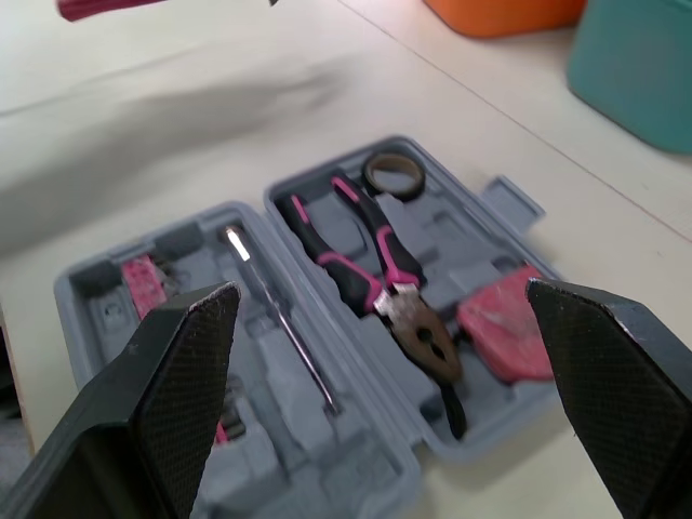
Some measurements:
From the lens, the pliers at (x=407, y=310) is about 22.8 centimeters away.
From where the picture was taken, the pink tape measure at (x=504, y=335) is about 21.4 centimeters away.
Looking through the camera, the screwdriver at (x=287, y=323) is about 22.6 centimeters away.
